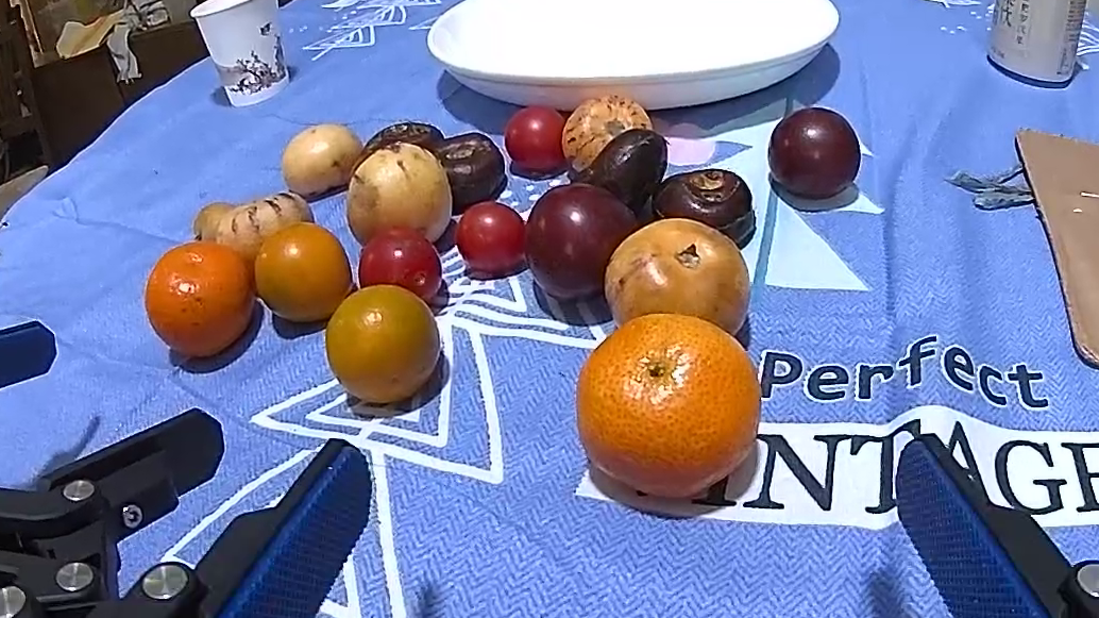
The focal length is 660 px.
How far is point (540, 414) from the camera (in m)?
0.193
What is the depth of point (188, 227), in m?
0.294
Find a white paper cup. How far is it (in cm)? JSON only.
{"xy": [238, 20], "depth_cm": 38.9}
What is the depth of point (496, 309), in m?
0.231
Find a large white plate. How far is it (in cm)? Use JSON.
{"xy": [670, 34], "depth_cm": 42.6}
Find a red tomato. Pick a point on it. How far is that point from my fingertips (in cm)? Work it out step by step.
Where the fingertips would meet: at (641, 440), depth ≈ 12.9 cm
Red tomato: at (492, 231), depth ≈ 23.6 cm
Ahead = object depth − fingertip depth = 23.6 − 12.9 = 10.7 cm
Right of the fingertips ≈ -5.3 cm
Down from the fingertips ≈ -4.7 cm
Distance = √(ahead² + right² + down²) = √(10.7² + (-5.3)² + (-4.7)²) = 12.8 cm
